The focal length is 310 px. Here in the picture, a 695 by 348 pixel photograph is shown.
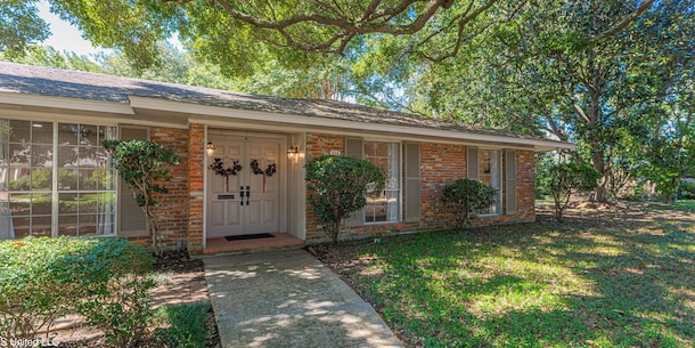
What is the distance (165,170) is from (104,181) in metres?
1.04

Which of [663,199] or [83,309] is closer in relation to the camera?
[83,309]

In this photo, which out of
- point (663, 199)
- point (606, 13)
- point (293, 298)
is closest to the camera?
point (293, 298)

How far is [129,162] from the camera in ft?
15.8

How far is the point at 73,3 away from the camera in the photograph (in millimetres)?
6626

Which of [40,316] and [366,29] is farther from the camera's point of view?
[366,29]

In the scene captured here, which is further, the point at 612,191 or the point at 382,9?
the point at 612,191

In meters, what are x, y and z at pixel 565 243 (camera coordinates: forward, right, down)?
(6.66, 4.79, 1.52)

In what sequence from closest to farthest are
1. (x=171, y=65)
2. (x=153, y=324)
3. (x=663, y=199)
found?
(x=153, y=324) → (x=663, y=199) → (x=171, y=65)

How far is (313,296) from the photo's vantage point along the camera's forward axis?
3.81m

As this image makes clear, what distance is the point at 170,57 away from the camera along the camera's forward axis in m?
28.2

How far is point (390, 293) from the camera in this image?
12.6 ft

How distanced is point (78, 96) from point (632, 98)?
50.2 feet

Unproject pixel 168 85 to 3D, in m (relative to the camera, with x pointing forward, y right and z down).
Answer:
(7.56, -4.40, -2.18)

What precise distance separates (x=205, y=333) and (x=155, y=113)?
3785 millimetres

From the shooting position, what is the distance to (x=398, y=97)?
21252 millimetres

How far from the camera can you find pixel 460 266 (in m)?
4.97

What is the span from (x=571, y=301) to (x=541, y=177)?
15.6 m

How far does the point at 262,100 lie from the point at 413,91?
16192 millimetres

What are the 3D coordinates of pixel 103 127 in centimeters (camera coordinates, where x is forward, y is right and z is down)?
(534, -423, -81)

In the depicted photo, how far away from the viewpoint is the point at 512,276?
4.51 meters

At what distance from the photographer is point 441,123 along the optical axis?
8284mm

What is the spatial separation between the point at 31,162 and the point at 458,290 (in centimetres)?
673
